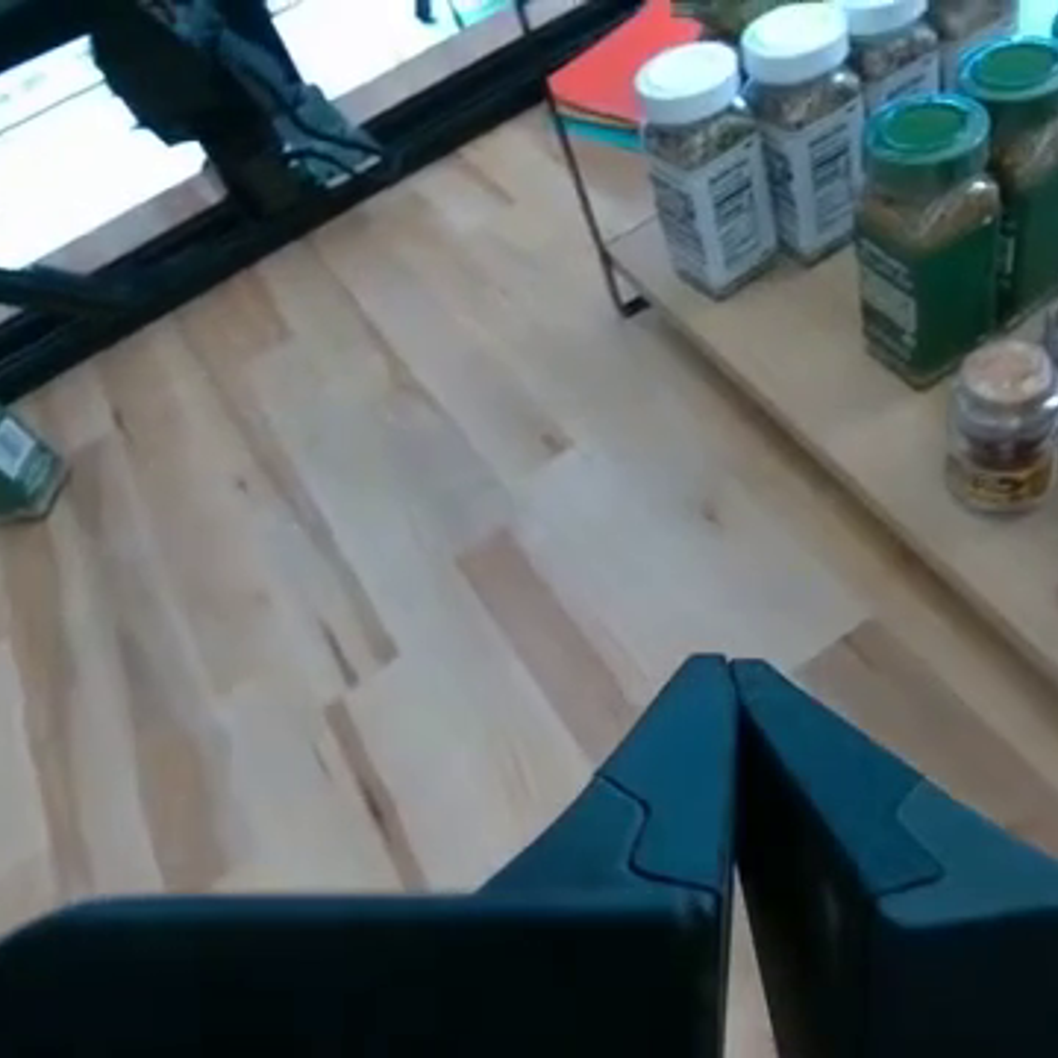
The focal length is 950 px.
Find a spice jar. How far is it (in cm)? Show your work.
Location: (697, 121)
Edges: (653, 180), (763, 158)
Apparent span = sqrt((763 - 653)**2 + (180 - 158)**2) = 112 px
Actual span ~ 5.0 cm
Depth = focal length * actual span / apparent span = 950 * 5.0 / 112 = 42.4 cm
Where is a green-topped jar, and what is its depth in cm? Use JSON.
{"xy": [1018, 72], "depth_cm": 34.5}
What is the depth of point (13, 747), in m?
0.468
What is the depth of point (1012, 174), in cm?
35.4
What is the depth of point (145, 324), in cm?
68.2
